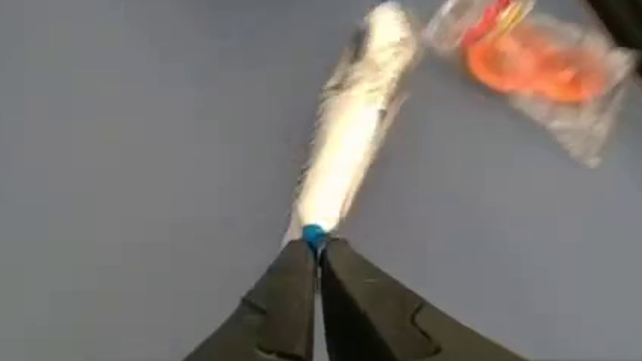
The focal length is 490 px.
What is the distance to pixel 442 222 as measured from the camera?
0.502ft

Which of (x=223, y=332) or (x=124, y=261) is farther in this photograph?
(x=124, y=261)

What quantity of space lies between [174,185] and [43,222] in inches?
1.51

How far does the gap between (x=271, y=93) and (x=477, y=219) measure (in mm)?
74

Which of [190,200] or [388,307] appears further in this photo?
[190,200]

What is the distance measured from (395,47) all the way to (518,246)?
0.231ft

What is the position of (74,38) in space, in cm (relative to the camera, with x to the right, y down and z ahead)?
(-7.7, -4.4, 14.6)

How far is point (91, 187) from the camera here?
13.7 centimetres

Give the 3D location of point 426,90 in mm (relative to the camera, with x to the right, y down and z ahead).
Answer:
(33, -29, 163)

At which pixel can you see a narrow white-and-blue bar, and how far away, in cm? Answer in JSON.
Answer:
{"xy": [355, 114], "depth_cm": 13.1}

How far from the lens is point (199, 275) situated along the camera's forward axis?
137 millimetres

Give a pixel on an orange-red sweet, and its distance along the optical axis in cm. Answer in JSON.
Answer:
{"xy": [527, 50], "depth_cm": 16.2}

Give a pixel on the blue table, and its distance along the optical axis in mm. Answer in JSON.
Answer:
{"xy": [55, 205], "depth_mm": 134}

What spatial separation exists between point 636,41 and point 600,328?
0.10 m

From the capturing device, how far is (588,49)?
0.16 meters

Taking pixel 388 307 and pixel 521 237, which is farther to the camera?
pixel 521 237

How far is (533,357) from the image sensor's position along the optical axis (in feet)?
0.49

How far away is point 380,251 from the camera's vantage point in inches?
5.82

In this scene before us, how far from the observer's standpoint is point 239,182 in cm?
14.5

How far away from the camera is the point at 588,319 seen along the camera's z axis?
15.4 centimetres
